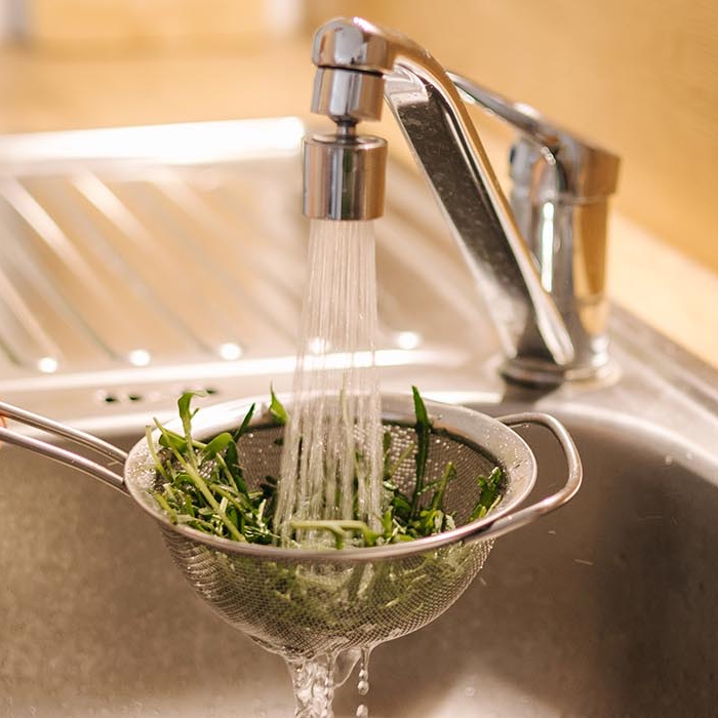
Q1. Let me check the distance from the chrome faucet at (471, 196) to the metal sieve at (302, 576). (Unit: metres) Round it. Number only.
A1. 0.16

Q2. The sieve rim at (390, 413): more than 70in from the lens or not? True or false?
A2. false

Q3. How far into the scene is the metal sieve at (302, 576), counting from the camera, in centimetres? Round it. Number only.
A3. 69

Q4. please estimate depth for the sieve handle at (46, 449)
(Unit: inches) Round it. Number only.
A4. 28

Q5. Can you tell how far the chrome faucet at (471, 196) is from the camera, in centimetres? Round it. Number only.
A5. 78

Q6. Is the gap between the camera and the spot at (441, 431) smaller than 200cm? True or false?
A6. true

